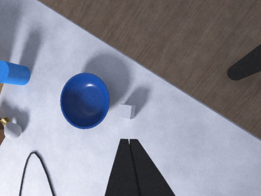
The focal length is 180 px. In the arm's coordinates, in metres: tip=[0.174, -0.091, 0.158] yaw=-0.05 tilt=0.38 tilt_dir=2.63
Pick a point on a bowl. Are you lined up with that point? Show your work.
Bowl: pixel (85, 100)
Where the gripper would land: (151, 125)
Offset right in the image ≈ -0.104 m
Offset up in the image ≈ 0.034 m
Image right, in the arm's axes = (cos(yaw), sin(yaw)) = (cos(-0.05), sin(-0.05)) = (0.999, -0.050)
Image up, in the arm's axes = (-sin(yaw), cos(yaw)) = (0.050, 0.999)
Move = offset right × image right + offset up × image up = -0.104 × (0.999, -0.050) + 0.034 × (0.050, 0.999) = (-0.102, 0.039) m
New position = tip + move = (0.174, -0.091) + (-0.102, 0.039) = (0.072, -0.052) m
Distance to move = √((-0.102)² + 0.039²) = 0.109 m
Lined up (within 0.02 m)? 0.109 ≥ 0.02, so no
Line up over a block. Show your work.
Block: pixel (126, 111)
Where the gripper would land: (151, 125)
Offset right in the image ≈ -0.031 m
Offset up in the image ≈ 0.020 m
Image right, in the arm's axes = (cos(yaw), sin(yaw)) = (cos(-0.05), sin(-0.05)) = (0.999, -0.050)
Image up, in the arm's axes = (-sin(yaw), cos(yaw)) = (0.050, 0.999)
Move = offset right × image right + offset up × image up = -0.031 × (0.999, -0.050) + 0.020 × (0.050, 0.999) = (-0.030, 0.022) m
New position = tip + move = (0.174, -0.091) + (-0.030, 0.022) = (0.144, -0.069) m
Distance to move = √((-0.030)² + 0.022²) = 0.037 m
Lined up before moving (within 0.02 m)? 0.037 ≥ 0.02, so no
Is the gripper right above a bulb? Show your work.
Bulb: pixel (11, 129)
Where the gripper would land: (151, 125)
Offset right in the image ≈ -0.234 m
Offset up in the image ≈ -0.017 m
Image right, in the arm's axes = (cos(yaw), sin(yaw)) = (cos(-0.05), sin(-0.05)) = (0.999, -0.050)
Image up, in the arm's axes = (-sin(yaw), cos(yaw)) = (0.050, 0.999)
Move = offset right × image right + offset up × image up = -0.234 × (0.999, -0.050) + (-0.017) × (0.050, 0.999) = (-0.235, -0.005) m
New position = tip + move = (0.174, -0.091) + (-0.235, -0.005) = (-0.061, -0.096) m
Distance to move = √((-0.235)² + (-0.005)²) = 0.235 m
Lined up (within 0.02 m)? 0.235 ≥ 0.02, so no
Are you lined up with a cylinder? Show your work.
Cylinder: pixel (11, 73)
Where the gripper would land: (151, 125)
Offset right in the image ≈ -0.221 m
Offset up in the image ≈ 0.076 m
Image right, in the arm's axes = (cos(yaw), sin(yaw)) = (cos(-0.05), sin(-0.05)) = (0.999, -0.050)
Image up, in the arm's axes = (-sin(yaw), cos(yaw)) = (0.050, 0.999)
Move = offset right × image right + offset up × image up = -0.221 × (0.999, -0.050) + 0.076 × (0.050, 0.999) = (-0.217, 0.087) m
New position = tip + move = (0.174, -0.091) + (-0.217, 0.087) = (-0.043, -0.004) m
Distance to move = √((-0.217)² + 0.087²) = 0.234 m
Lined up (within 0.02 m)? 0.234 ≥ 0.02, so no
